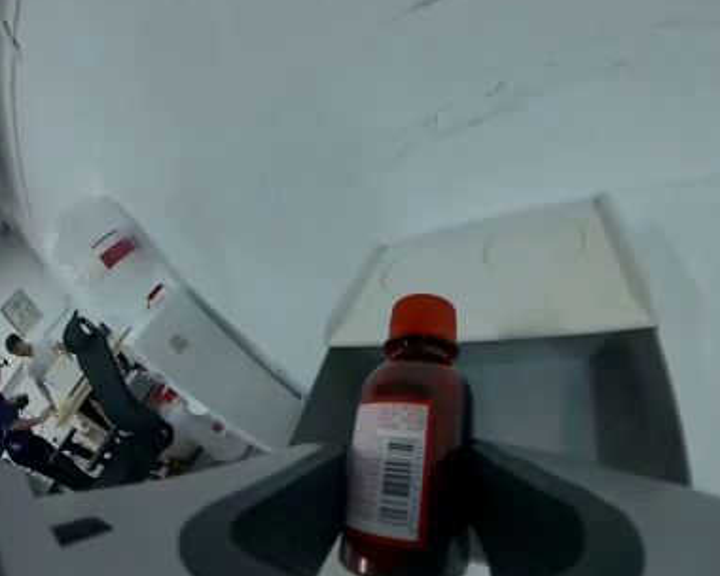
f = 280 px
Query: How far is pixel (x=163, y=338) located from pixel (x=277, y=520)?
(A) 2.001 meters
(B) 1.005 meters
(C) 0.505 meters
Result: (B)
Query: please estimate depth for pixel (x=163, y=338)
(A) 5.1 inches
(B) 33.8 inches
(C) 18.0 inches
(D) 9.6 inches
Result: (B)
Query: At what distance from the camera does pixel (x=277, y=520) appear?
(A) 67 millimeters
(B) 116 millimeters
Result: (A)
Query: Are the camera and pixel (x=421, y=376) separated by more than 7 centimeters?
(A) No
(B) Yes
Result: (B)
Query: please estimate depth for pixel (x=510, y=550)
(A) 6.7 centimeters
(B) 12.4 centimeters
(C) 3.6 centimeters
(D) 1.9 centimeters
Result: (A)
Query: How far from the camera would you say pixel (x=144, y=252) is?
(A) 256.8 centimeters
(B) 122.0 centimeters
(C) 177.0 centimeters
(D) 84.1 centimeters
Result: (D)
